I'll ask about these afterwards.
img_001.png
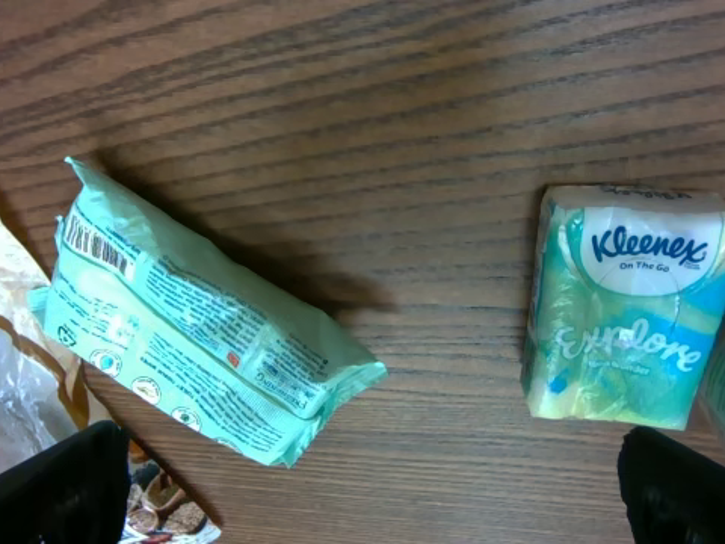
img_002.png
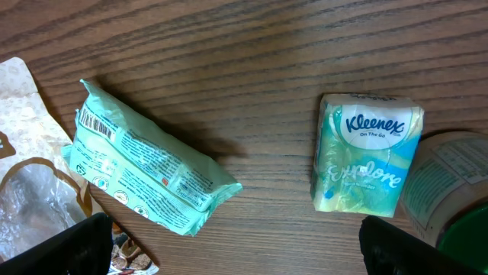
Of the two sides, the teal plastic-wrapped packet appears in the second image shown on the left.
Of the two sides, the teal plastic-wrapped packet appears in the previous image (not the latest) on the left.
